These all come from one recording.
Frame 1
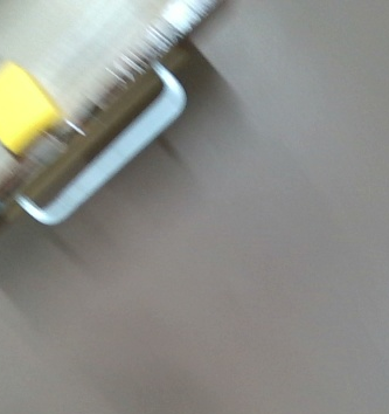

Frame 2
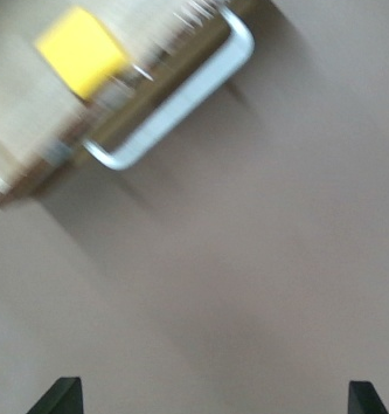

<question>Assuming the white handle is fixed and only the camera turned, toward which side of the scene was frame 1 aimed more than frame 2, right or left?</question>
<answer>right</answer>
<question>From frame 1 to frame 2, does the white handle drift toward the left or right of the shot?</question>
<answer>right</answer>
